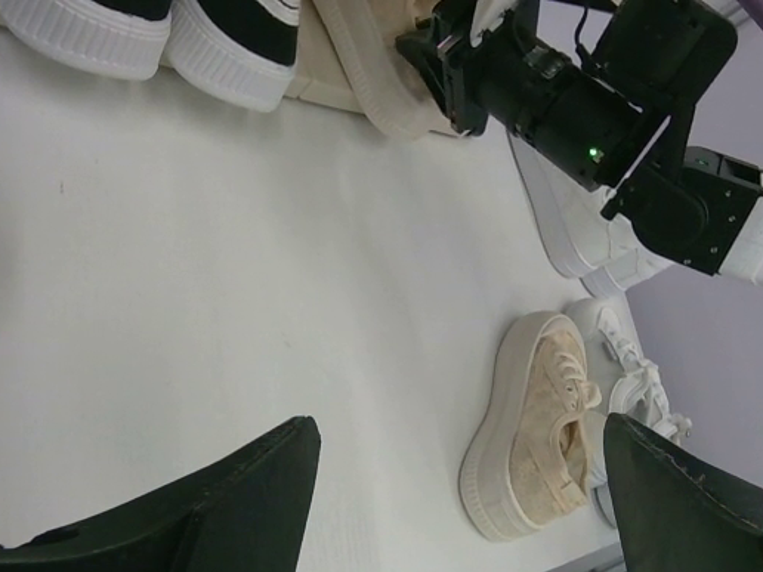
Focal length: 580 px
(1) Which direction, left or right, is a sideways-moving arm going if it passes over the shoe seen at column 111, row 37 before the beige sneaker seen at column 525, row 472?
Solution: right
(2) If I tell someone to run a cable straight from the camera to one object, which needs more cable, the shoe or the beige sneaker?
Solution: the beige sneaker
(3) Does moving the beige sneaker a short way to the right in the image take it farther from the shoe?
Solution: yes
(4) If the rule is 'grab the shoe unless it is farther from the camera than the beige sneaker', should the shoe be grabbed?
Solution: yes
